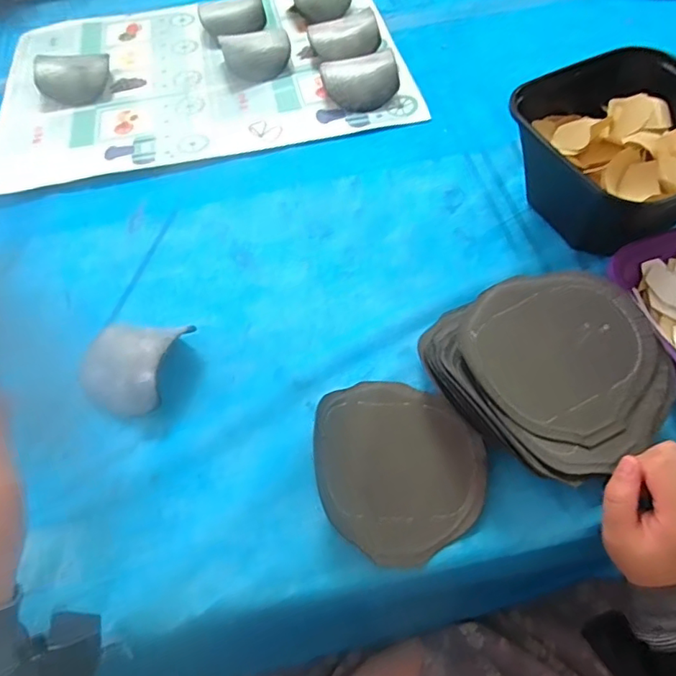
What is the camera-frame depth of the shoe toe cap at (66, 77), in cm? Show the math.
Edge pixels: (33, 78), (109, 78)
Actual size across the view ~ 10.1 cm
Size in the image = 109 - 33 = 76 px
Focal length ~ 530 px
Depth = focal length * actual size / size in the image = 530 * 10.1 / 76 = 70.4 cm
